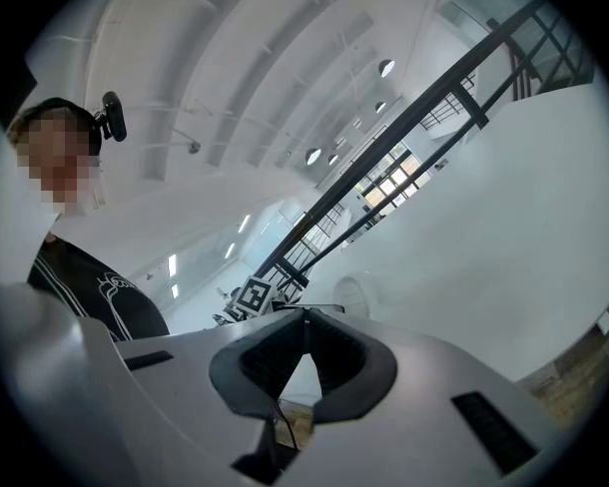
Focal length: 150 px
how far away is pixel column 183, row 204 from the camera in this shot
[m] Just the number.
2.56
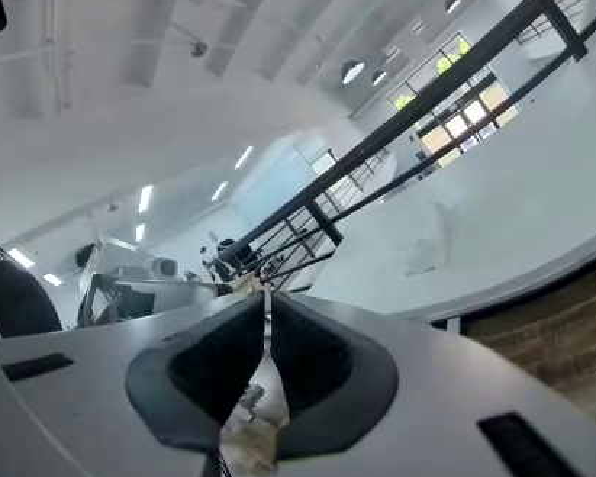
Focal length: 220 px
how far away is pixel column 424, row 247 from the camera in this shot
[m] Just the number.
0.43
